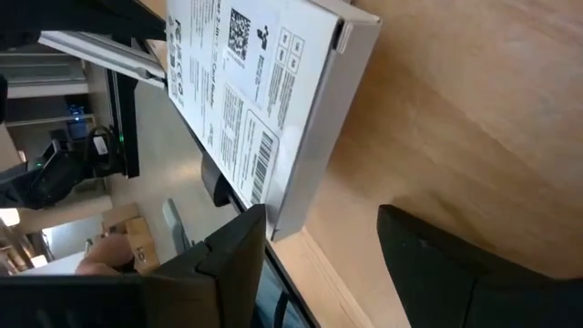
What is the fingertip distance to the packet at column 272, row 100? A rough figure will do. Reply in plain English. Something like 5 cm.
